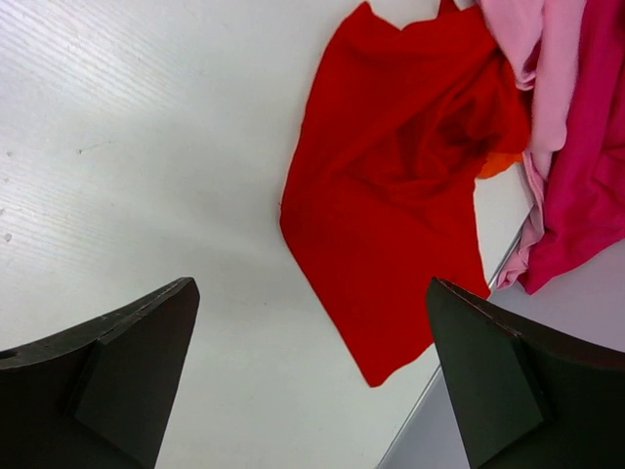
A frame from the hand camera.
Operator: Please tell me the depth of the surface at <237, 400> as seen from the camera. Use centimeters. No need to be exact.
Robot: ~33 cm
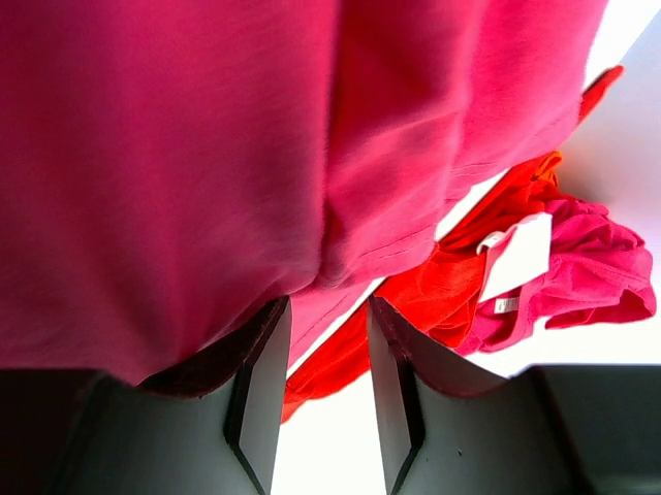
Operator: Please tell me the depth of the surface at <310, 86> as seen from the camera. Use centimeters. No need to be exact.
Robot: ~9 cm
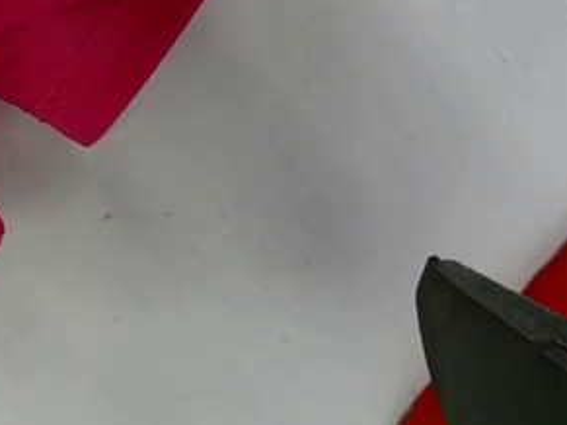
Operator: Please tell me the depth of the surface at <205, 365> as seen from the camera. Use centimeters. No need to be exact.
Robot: ~25 cm
